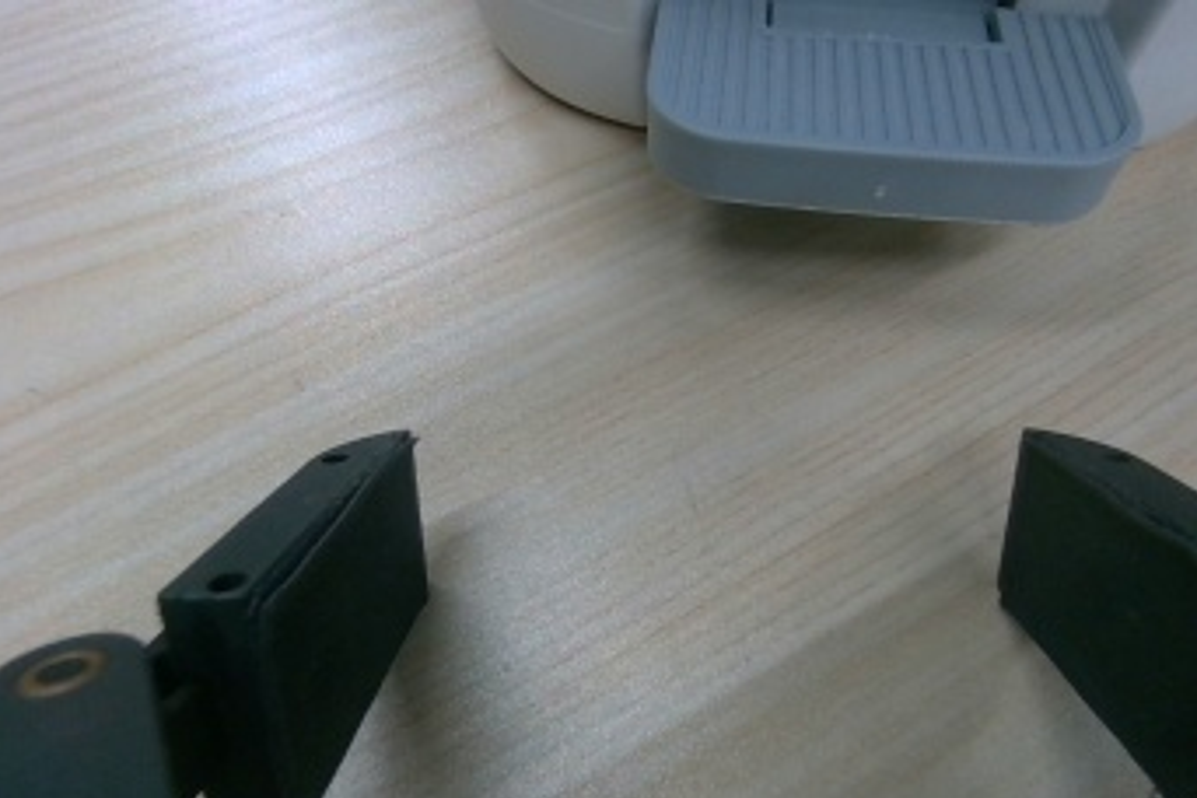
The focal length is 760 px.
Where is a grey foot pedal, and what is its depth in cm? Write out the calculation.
Position in the image: (936, 110)
Opposite edges: (648, 97), (1134, 116)
Size in pixels = √((1134 − 648)² + (116 − 97)²) = 486 px
Actual size ≈ 6.6 cm
Distance = focal length × actual size / size in pixels = 760 × 6.6 / 486 = 10.3 cm
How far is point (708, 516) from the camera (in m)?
0.116
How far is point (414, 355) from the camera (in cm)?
12.7
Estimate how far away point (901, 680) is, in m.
0.106
